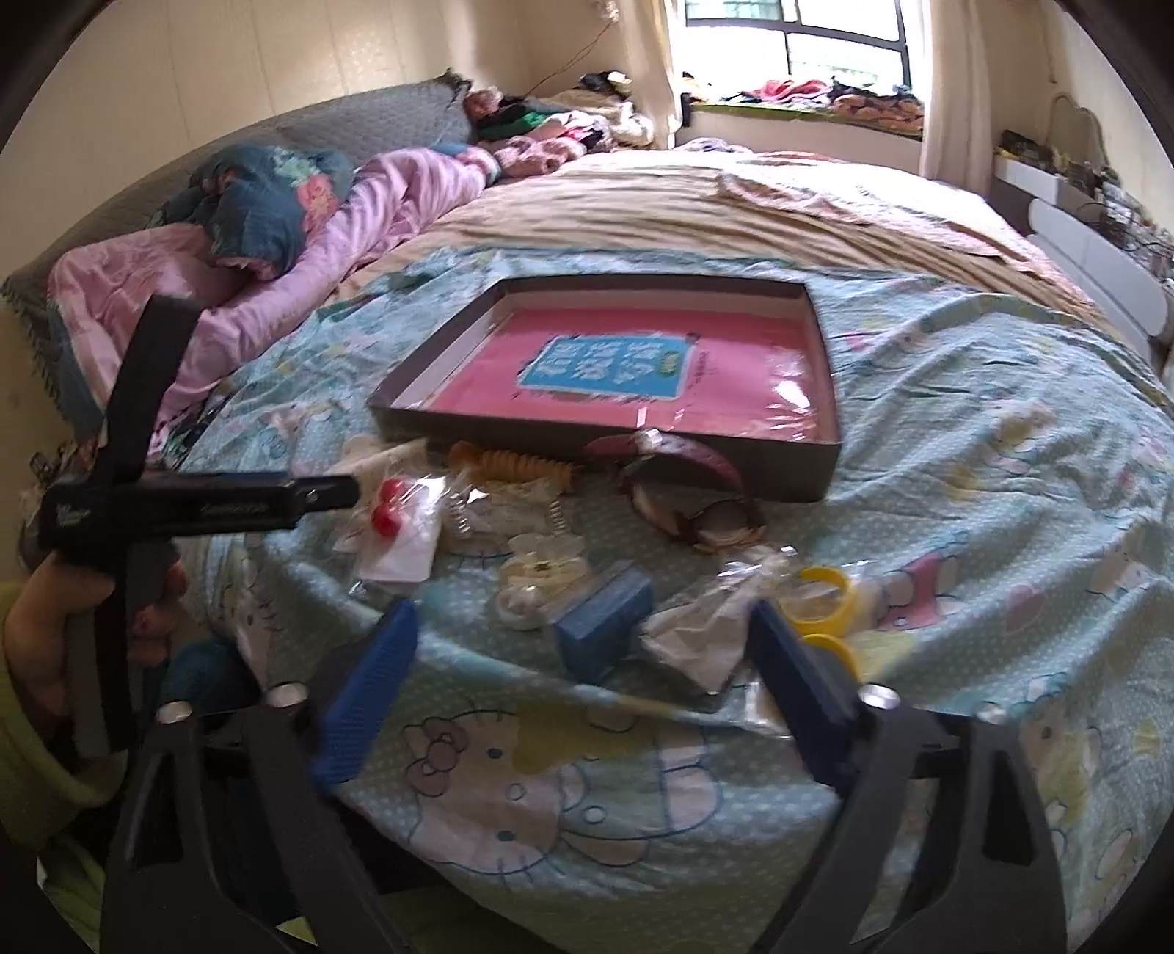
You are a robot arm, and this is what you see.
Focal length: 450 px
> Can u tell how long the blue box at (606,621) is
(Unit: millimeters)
48 mm
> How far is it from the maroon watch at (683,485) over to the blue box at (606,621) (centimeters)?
10.7 cm
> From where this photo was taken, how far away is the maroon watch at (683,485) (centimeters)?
24.2 cm
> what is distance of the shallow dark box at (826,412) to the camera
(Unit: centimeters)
23.8 cm
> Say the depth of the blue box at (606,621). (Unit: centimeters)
15.9 cm
